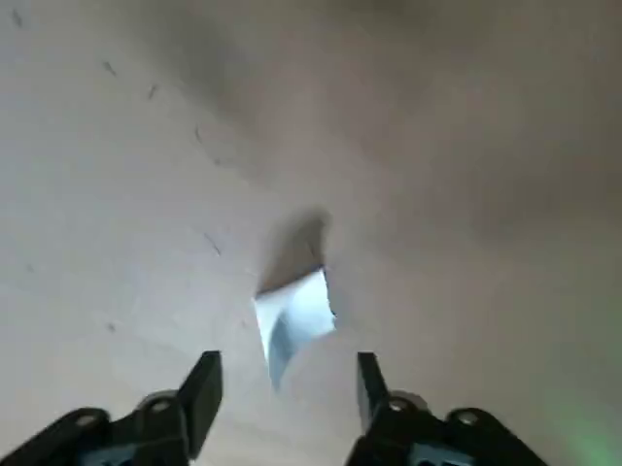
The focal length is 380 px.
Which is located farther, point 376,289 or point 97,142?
point 376,289

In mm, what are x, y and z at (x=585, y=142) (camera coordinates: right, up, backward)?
(160, 54, -219)

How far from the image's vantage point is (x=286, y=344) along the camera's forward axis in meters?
0.251

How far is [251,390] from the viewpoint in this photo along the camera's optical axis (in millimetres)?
268

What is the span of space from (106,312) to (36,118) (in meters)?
0.112

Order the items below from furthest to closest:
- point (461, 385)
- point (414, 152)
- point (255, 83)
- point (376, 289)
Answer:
point (461, 385) > point (376, 289) > point (414, 152) > point (255, 83)

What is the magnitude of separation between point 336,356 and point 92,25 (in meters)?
0.233

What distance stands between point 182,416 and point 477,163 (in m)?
0.195

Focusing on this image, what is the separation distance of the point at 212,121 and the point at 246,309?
0.115 meters

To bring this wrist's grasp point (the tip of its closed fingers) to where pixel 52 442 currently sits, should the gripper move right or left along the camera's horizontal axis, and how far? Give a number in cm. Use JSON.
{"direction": "left", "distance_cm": 5.4}

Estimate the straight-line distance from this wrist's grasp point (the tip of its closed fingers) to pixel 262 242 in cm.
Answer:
8.2

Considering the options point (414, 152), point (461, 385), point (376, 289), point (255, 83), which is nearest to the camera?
point (255, 83)

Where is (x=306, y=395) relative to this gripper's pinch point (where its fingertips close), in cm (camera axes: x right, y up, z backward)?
(0.4, -6.5, -12.3)

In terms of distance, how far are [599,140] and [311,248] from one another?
181 millimetres

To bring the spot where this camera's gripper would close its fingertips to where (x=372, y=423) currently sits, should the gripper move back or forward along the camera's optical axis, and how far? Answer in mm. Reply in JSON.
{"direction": "back", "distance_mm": 58}

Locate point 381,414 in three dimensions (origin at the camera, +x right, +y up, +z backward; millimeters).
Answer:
(19, -49, -101)

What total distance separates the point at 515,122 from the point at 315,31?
0.121 meters

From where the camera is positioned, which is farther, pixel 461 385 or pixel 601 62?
pixel 461 385

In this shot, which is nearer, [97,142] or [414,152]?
[97,142]

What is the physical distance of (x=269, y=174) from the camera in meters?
0.200

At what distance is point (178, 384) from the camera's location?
25.6 centimetres

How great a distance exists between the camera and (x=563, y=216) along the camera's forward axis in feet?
0.789

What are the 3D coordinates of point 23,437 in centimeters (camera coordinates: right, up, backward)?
(-19.7, -13.9, -25.6)

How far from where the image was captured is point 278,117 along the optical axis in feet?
0.617

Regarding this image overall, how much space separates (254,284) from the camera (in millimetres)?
229

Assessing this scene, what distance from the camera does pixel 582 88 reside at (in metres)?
0.204

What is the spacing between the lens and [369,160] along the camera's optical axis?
0.205 meters
